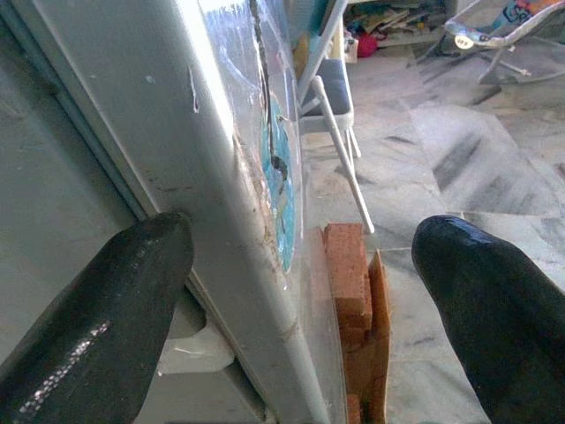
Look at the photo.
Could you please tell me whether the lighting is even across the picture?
No, the floor on the right is brightly lit, while the panel on the left is in shadow.
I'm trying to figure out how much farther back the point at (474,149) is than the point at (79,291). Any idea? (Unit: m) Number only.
1.108
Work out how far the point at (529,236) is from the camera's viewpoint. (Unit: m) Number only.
0.937
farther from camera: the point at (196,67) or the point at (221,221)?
point at (221,221)
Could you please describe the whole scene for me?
Two dark gripper fingers reach in from the lower left and right, on either side of a worn pale grey edge with a glossy surface and a blue patch beside it. Reddish bricks stand on a grey, marble-look floor nearby. Further back are a chair with white legs, another seat with a thin metal frame, and some colourful clutter.
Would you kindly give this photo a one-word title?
Reaching
